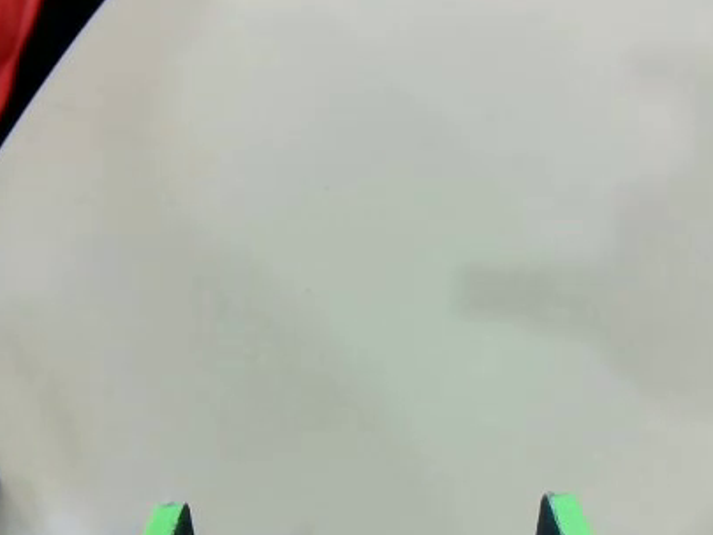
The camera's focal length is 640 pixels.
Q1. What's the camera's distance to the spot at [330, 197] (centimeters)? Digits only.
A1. 36.1

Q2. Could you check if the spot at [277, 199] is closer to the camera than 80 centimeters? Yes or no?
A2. yes

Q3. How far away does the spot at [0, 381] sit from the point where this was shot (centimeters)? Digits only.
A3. 47.7

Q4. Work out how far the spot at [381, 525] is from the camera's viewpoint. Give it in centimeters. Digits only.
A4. 36.3

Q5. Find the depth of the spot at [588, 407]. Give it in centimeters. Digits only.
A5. 31.6

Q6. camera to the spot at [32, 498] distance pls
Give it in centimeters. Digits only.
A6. 47.6

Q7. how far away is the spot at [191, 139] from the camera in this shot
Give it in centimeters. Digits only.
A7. 39.1

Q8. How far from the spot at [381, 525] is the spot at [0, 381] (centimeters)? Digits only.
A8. 34.3

